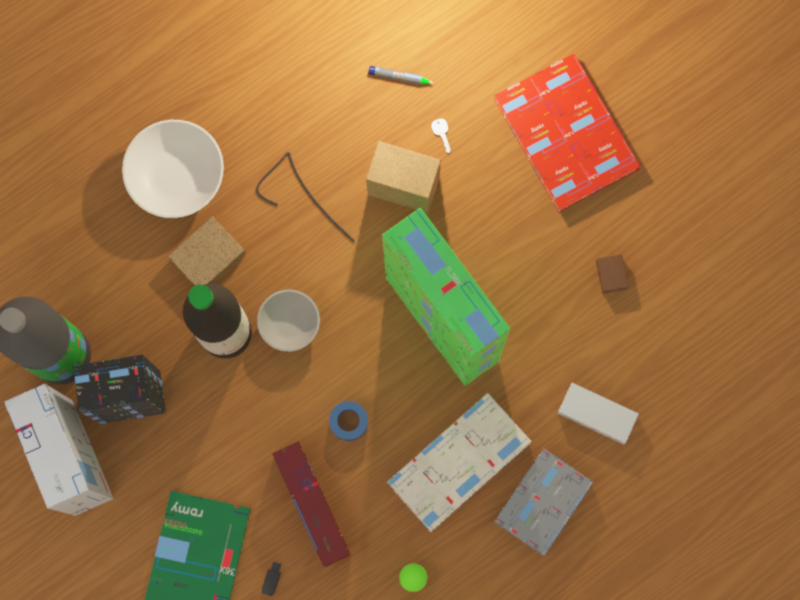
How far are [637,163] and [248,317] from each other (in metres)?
0.61

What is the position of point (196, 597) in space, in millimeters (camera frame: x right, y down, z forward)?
(-287, 419, 2410)

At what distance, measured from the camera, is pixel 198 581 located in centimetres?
241.4

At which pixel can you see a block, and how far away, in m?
(612, 273), 2.478 m

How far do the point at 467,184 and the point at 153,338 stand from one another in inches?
20.18

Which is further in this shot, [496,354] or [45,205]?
[45,205]

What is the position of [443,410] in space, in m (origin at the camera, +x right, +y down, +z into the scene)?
(0.063, 0.159, 2.465)

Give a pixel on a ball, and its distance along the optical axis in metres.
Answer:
[413, 577], 2.384 metres

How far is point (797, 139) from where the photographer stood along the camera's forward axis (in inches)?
99.64

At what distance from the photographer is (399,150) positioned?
243.6cm

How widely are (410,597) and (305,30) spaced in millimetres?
854

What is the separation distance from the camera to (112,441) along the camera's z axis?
2.46 meters

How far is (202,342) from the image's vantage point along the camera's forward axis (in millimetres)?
2357

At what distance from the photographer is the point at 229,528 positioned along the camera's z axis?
95.55 inches

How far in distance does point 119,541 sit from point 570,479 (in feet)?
2.12

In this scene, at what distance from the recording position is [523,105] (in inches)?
99.36

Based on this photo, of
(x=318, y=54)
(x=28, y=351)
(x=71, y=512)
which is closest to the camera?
(x=28, y=351)

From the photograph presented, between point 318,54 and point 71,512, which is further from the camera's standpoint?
point 318,54

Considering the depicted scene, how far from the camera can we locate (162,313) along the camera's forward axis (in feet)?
8.18
